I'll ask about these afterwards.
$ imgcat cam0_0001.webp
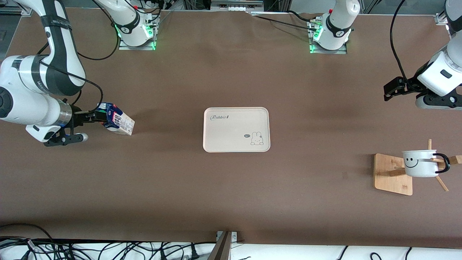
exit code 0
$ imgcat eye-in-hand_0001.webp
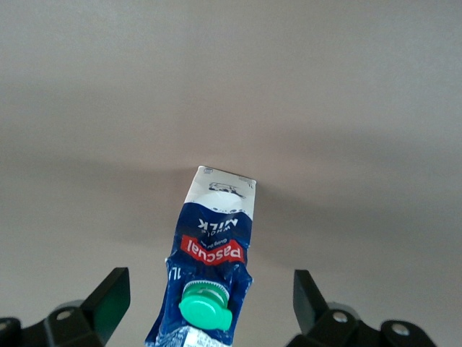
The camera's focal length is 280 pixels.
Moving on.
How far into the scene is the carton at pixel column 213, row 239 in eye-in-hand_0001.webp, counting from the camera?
22.1 centimeters
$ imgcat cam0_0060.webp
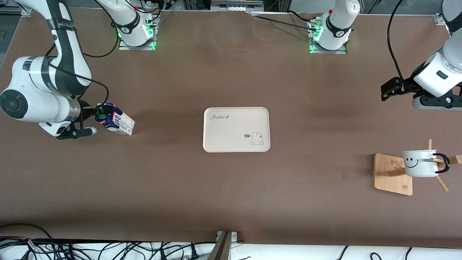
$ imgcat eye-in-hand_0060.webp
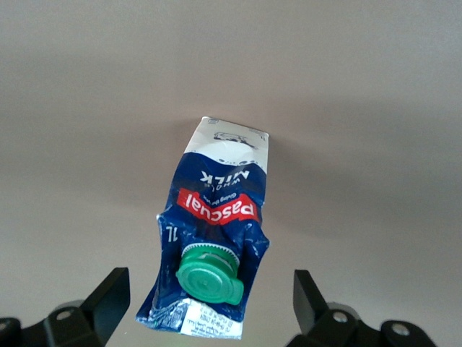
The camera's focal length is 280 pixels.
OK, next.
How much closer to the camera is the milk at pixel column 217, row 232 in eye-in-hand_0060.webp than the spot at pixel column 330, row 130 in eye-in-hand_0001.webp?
17.8 centimeters
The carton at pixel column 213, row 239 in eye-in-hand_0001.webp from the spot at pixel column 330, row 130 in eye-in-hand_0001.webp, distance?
19.7 centimeters
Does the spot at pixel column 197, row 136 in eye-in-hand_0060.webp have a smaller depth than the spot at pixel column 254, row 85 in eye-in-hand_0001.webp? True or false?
true
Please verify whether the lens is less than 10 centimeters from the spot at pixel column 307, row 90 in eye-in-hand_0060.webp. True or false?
false
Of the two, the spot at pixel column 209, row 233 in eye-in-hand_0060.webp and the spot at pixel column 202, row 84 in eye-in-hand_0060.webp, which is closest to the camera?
the spot at pixel column 209, row 233 in eye-in-hand_0060.webp
